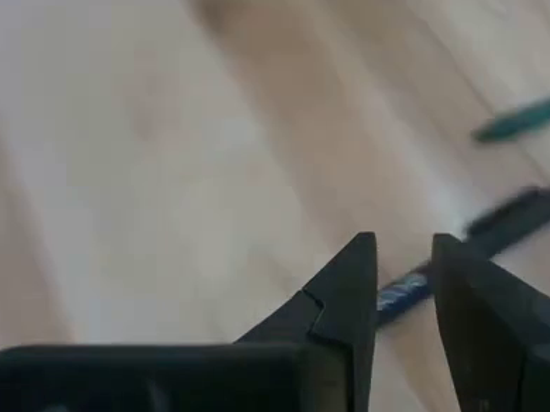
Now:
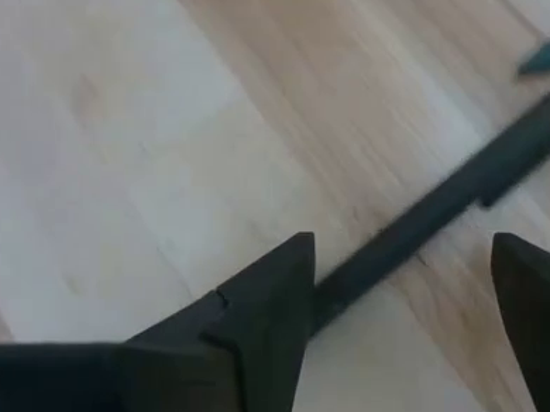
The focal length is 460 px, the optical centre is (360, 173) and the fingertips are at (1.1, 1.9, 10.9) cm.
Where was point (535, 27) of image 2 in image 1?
[489, 104]
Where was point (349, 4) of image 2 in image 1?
[350, 75]
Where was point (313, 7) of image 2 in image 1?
[323, 75]
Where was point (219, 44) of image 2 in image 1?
[248, 96]
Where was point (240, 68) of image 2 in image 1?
[264, 117]
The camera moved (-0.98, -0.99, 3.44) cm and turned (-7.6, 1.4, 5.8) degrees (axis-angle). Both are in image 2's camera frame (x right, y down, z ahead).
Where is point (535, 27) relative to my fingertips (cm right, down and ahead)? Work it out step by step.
Match in image 1: (489, 104)
Lens distortion: small
Corrected for the turn = (489, 104) rotated by (7.6, -1.4, -5.8) degrees = (470, 28)
Shift in x = 470 - 535 = -65 px
Pixels from centre = 470 - 360 = 110 px
Depth = (focal length · move right - pixels from centre · move ahead) / shift = (460 · (-0.98) - 110 · 3.44) / (-65) = (-450.8 - 378.4) / (-65) = -829.2 / (-65) = 12.8 cm
Right of the camera = (x - centre x) · depth / focal length = (535 - 360) · 12.8 / 460 = 4.9 cm
Down from the camera = (y - centre y) · depth / focal length = (27 - 173) · 12.8 / 460 = -4.1 cm
Offset = (right, down, depth) - fingertips = (4.9, -4.1, 12.8) - (1.1, 1.9, 10.9) = (3.8, -6.0, 1.9) cm
Would the fingertips close on that exact spot? no
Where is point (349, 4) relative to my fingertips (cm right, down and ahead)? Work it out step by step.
Match in image 1: (350, 75)
Lens distortion: small
Corrected for the turn = (350, 75) rotated by (7.6, -1.4, -5.8) degrees = (325, 11)
Shift in x = 325 - 349 = -24 px
Pixels from centre = 325 - 360 = -35 px
Depth = (focal length · move right - pixels from centre · move ahead) / shift = (460 · (-0.98) - (-35) · 3.44) / (-24) = (-450.8 - (-120.4)) / (-24) = -330.4 / (-24) = 13.8 cm
Right of the camera = (x - centre x) · depth / focal length = (349 - 360) · 13.8 / 460 = -0.3 cm
Down from the camera = (y - centre y) · depth / focal length = (4 - 173) · 13.8 / 460 = -5.1 cm
Offset = (right, down, depth) - fingertips = (-0.3, -5.1, 13.8) - (1.1, 1.9, 10.9) = (-1.4, -7.0, 2.9) cm
Would the fingertips close on that exact spot? no
